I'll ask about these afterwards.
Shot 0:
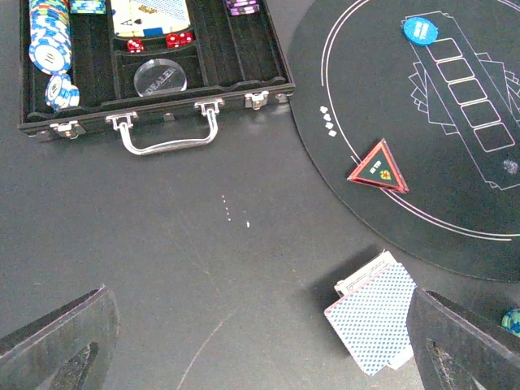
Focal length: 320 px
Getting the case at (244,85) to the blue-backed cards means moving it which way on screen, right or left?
right
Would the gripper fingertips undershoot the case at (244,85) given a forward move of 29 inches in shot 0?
Nope.
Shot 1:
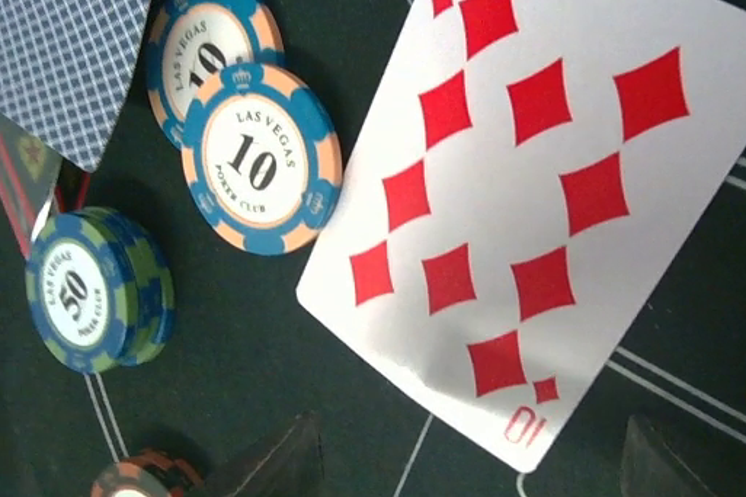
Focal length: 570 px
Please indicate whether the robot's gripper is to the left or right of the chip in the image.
right
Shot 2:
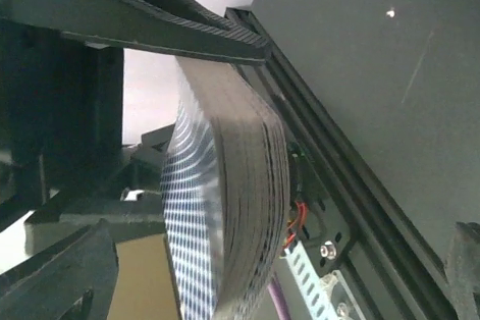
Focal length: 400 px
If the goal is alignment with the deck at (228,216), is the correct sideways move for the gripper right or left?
left
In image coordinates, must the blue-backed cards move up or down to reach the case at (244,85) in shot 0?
up
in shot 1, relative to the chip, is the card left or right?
right
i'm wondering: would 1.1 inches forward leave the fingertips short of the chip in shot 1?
Yep.
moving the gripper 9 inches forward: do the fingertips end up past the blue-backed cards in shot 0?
Yep.
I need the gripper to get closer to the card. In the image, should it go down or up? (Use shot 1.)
up
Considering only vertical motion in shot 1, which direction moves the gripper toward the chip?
up
